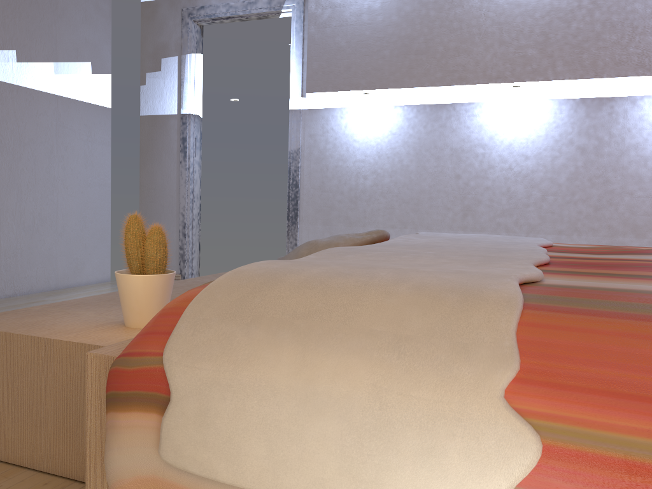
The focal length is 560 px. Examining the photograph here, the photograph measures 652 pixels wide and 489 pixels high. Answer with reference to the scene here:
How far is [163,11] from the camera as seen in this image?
14.5ft

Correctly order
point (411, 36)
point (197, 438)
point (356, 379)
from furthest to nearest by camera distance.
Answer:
point (411, 36), point (197, 438), point (356, 379)

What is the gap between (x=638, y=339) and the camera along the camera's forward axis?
2.21 ft

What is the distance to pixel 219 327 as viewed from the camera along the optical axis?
31.8 inches

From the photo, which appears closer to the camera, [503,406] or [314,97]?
[503,406]

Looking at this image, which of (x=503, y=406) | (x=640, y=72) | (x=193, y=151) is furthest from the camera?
(x=193, y=151)

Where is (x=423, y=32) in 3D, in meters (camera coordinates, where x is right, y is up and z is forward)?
(0.60, 1.31, 3.49)

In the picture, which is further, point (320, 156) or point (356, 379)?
point (320, 156)

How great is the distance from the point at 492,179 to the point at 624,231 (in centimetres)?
83

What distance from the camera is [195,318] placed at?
2.73ft

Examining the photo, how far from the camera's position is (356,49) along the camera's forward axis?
3.66 m

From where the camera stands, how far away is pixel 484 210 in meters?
3.63

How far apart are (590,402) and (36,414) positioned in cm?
115

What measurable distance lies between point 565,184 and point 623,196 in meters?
0.33

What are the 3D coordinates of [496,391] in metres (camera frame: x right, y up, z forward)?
(0.20, -0.17, 0.66)

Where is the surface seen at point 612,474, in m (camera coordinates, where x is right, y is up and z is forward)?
(0.30, -0.24, 0.60)

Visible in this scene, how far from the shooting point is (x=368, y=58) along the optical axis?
3628mm

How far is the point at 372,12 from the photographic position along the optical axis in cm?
360

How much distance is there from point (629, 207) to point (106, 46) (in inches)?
147

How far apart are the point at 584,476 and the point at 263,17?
414 centimetres

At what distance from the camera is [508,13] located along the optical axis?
3.31 meters

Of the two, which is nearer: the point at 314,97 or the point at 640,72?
the point at 640,72

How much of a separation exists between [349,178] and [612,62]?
5.69 ft
